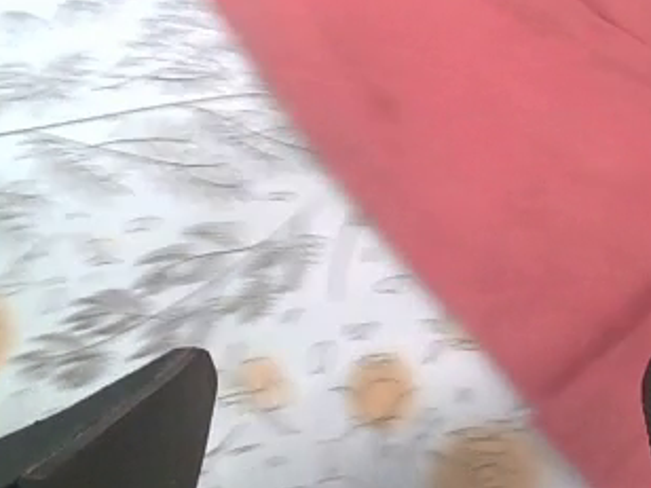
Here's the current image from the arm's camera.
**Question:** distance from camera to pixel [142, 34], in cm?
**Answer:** 27.9 centimetres, roughly.

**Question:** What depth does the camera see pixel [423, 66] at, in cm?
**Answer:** Close to 24.2 centimetres.

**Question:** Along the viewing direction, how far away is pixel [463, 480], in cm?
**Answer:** 22.9 centimetres from the camera.

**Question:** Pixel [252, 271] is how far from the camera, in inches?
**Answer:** I'd estimate 10.2 inches.

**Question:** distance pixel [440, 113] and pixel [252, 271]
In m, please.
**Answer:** Close to 0.074 metres.

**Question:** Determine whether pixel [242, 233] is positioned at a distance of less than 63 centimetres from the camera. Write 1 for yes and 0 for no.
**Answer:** 1

